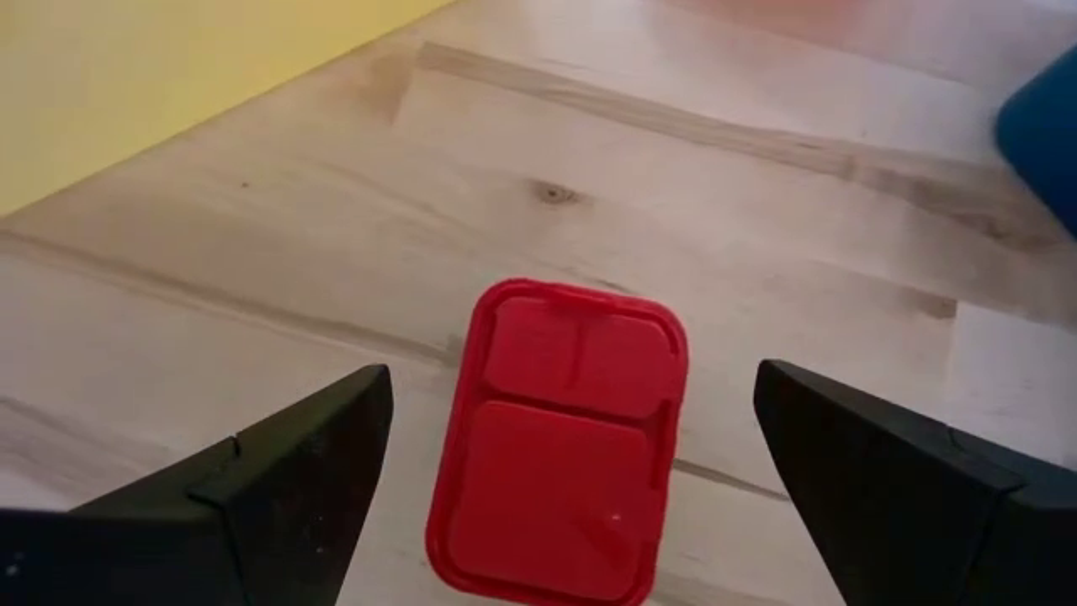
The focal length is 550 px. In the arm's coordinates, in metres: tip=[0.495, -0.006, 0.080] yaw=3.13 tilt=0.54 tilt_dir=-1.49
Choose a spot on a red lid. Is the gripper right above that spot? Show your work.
Red lid: at (547, 510)
Going straight down, the gripper lands at: (588, 393)
Error right in the picture ~ -0.009 m
Error up in the picture ~ -0.023 m
Picture right, in the arm's axes = (cos(yaw), sin(yaw)) = (cos(3.13), sin(3.13)) = (-1.000, 0.012)
Picture up, in the arm's axes = (-sin(yaw), cos(yaw)) = (-0.012, -1.000)
Move = error right * picture right + error up * picture up = -0.009 * (-1.000, 0.012) + (-0.023) * (-0.012, -1.000) = (0.009, 0.023) m
New position = tip + move = (0.495, -0.006) + (0.009, 0.023) = (0.504, 0.017) m
Distance to move = sqrt(0.009**2 + 0.023**2) = 0.025 m
Lined up (within 0.02 m)? 0.025 >= 0.02, so no
